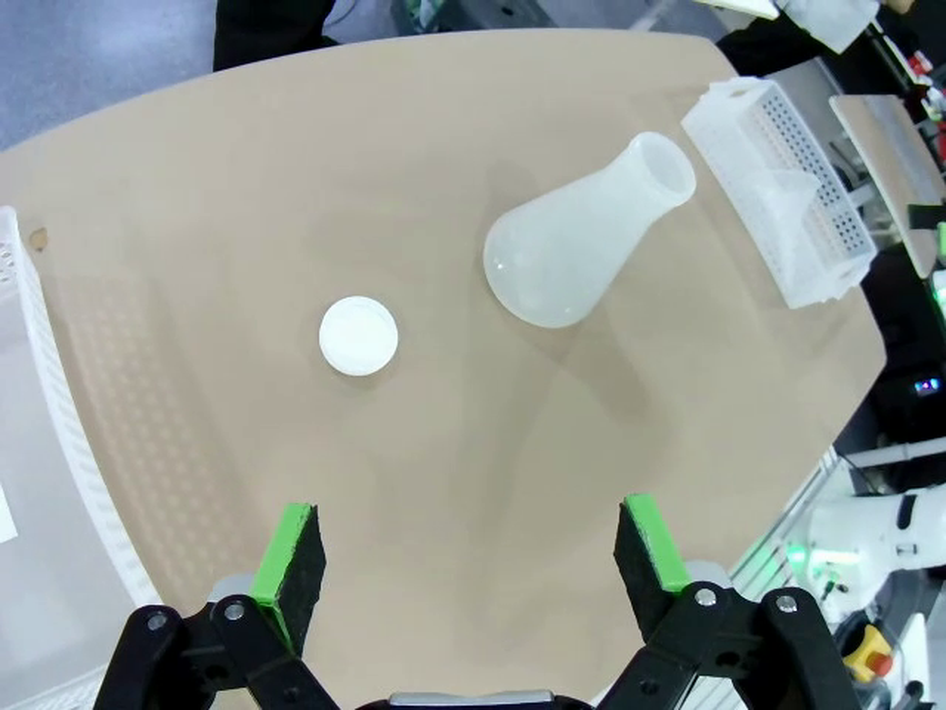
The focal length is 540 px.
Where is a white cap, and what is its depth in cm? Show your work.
Pixel: (359, 329)
Opposite edges: (359, 296), (359, 374)
Size in the image = 374 − 296 = 78 px
Actual size ≈ 5.4 cm
Depth = focal length × actual size / size in the image = 540 × 5.4 / 78 = 37.4 cm
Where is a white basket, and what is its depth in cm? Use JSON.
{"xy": [793, 228], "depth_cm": 51.4}
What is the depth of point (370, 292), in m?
0.37
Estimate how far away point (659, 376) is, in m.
0.46
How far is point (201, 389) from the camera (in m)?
0.31
